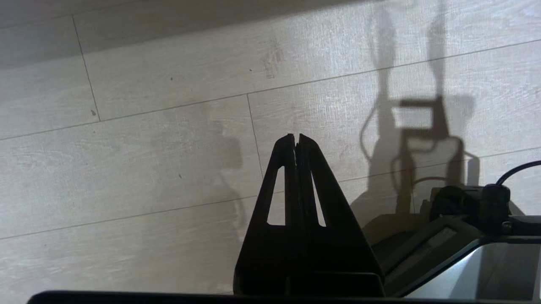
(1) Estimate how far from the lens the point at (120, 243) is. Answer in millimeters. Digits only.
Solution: 567
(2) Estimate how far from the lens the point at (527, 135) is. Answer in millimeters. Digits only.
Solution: 523
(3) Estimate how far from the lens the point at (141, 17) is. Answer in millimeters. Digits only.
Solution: 495
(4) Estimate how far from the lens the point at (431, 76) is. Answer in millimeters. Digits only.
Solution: 506
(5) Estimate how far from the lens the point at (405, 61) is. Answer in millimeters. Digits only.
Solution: 502
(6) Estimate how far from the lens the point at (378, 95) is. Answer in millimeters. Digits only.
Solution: 513
